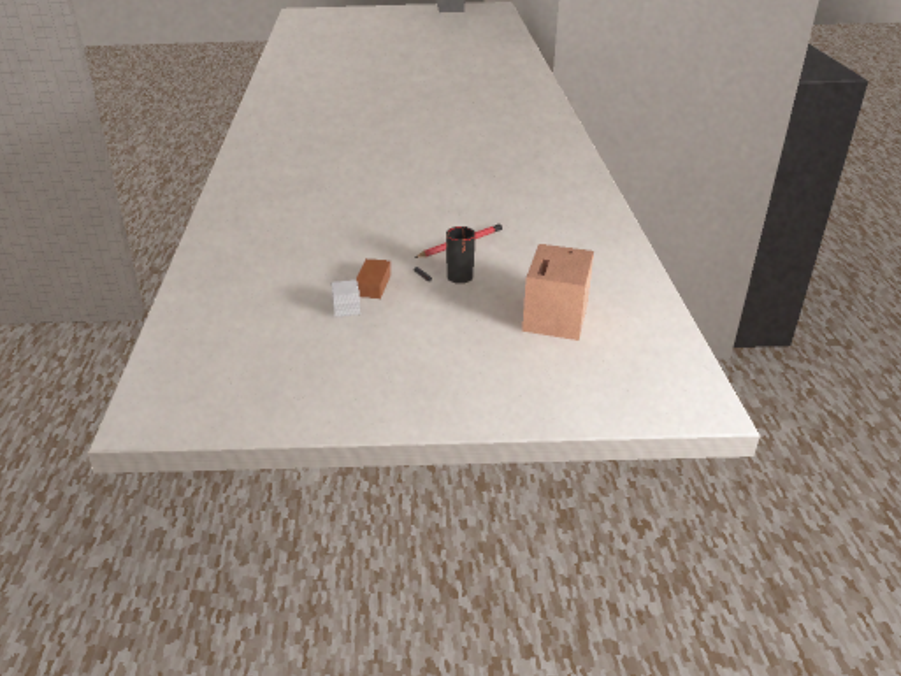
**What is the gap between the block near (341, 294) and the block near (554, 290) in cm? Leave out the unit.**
18.5

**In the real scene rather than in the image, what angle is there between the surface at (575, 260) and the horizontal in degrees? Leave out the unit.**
0

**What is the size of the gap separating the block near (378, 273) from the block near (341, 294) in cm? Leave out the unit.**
0.9

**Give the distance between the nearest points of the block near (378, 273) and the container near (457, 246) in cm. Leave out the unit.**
6.9

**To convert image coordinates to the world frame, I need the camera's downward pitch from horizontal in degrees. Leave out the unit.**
36

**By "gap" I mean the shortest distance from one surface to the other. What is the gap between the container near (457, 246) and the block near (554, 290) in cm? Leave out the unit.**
7.9

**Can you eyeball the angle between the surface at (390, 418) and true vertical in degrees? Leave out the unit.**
90

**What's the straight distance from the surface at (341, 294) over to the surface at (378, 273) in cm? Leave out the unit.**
7.4

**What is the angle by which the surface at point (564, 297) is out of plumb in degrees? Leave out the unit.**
0

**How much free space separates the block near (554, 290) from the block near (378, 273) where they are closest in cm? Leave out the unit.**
17.2

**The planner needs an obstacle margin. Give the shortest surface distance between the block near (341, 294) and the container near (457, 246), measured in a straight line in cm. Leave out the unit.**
11.7

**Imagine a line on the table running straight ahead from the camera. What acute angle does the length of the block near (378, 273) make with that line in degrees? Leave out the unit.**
8

